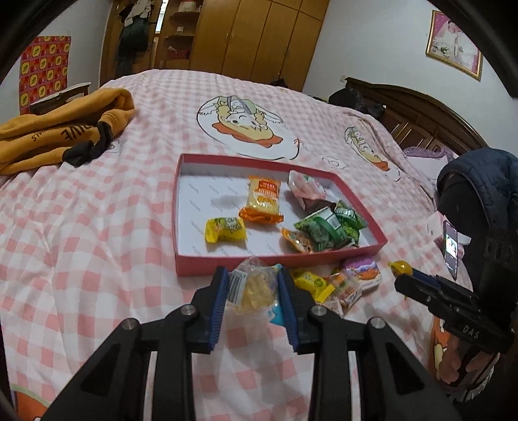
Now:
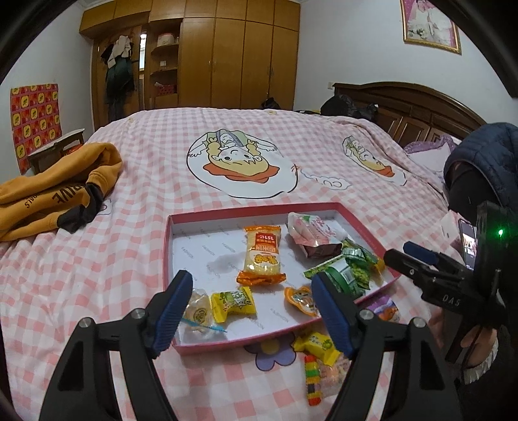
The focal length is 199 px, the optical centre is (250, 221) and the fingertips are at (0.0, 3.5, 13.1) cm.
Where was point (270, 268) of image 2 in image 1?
[271, 208]
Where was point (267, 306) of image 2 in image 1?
[264, 241]
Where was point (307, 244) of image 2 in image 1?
[305, 197]
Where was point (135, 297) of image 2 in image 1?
[140, 218]
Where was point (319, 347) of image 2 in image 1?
[311, 283]
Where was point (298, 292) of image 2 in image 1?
[294, 232]
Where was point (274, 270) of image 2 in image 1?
[274, 210]
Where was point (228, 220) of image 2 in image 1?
[234, 167]
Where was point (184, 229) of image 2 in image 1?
[191, 170]
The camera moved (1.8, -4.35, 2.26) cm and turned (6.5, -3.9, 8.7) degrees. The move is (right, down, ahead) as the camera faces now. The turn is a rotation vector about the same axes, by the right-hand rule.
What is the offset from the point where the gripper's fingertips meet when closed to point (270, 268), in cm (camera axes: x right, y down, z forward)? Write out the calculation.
Match in image 1: (271, 208)
Lens distortion: small
Corrected for the turn = (271, 208) rotated by (-6.5, 3.9, -8.7) degrees = (284, 226)
Disparity in y = 226 − 268 = -42 px
Pixels from centre = 226 − 221 = 5 px
Depth = (focal length × move down − pixels from centre × move ahead) ÷ disparity = (199 × (-4.35) − 5 × 2.26) ÷ (-42) = (-865.65 − 11.3) ÷ (-42) = -876.95 ÷ (-42) = 20.9 cm
Right of the camera ≈ 2.2 cm
Down from the camera ≈ 5.1 cm
From the fingertips = (right, down, depth) − fingertips = (2.2, 5.1, 20.9) − (0.0, 3.5, 13.1) = (2.2, 1.6, 7.8) cm
If I closed now, would that point be between the fingertips? no
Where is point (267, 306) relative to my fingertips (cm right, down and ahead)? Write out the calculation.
Match in image 1: (264, 241)
Lens distortion: too large to triangulate
Estimated depth ≈ 19.3 cm
Right of the camera ≈ 1.8 cm
Down from the camera ≈ 8.8 cm
From the fingertips = (right, down, depth) − fingertips = (1.8, 8.8, 19.3) − (0.0, 3.5, 13.1) = (1.8, 5.3, 6.2) cm
If I closed now, would that point be between the fingertips? no
